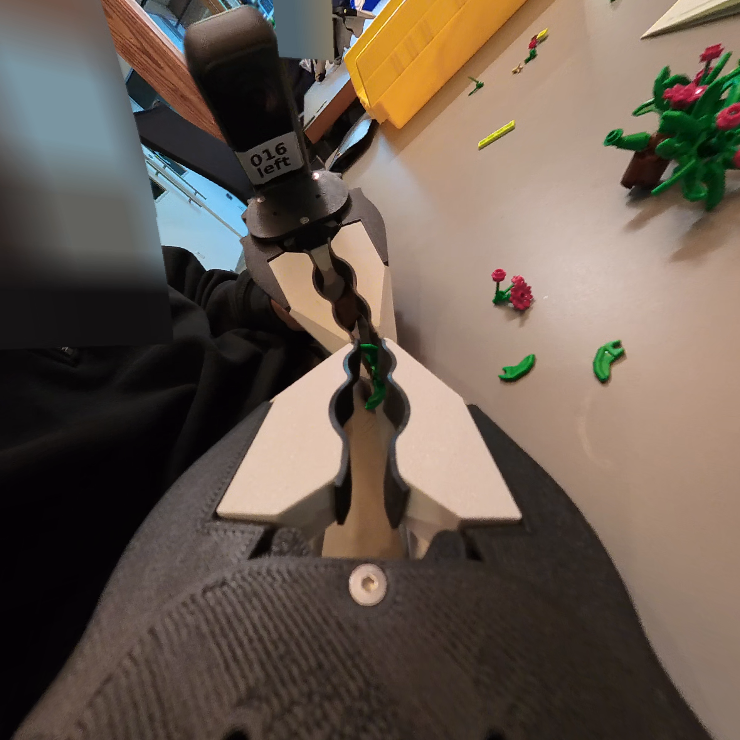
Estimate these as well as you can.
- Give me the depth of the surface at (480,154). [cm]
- 28.5 cm
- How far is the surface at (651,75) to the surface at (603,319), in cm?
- 18.5 cm
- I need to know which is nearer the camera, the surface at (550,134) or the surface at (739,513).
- the surface at (739,513)
